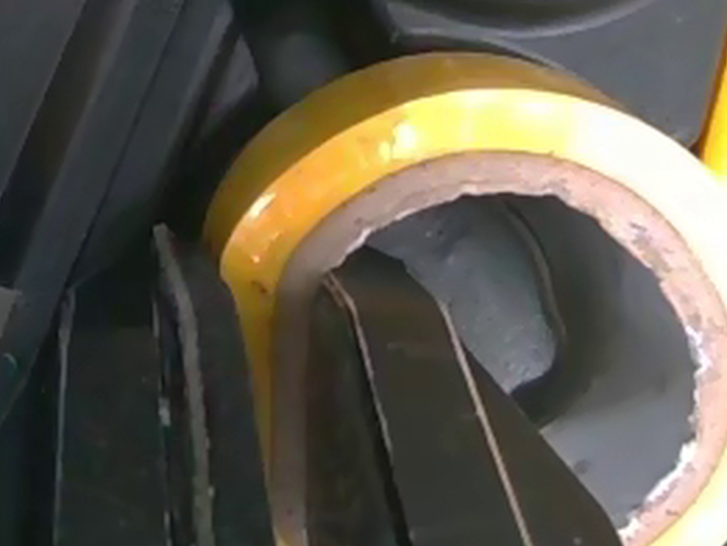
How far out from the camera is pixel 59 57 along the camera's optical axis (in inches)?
3.70

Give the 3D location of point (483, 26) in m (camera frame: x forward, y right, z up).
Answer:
(0.110, 0.012, 0.024)

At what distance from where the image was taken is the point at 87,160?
0.097 m

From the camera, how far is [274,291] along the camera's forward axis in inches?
3.64

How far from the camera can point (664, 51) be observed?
0.368 feet

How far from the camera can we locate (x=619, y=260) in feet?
0.336

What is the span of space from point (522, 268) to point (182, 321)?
1.63 inches

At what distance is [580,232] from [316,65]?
1.17 inches

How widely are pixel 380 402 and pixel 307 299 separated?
19 millimetres

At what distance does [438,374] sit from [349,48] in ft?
0.138

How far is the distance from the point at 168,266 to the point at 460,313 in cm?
3.2

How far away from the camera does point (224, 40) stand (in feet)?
0.333

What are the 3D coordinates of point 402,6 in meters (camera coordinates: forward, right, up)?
(0.108, 0.004, 0.026)

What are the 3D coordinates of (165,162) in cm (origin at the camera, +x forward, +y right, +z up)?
(10.0, -1.8, 1.0)

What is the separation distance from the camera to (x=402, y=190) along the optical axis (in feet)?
0.300

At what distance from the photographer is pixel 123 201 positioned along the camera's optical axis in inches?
3.90

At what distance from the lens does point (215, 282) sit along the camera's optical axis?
0.276ft
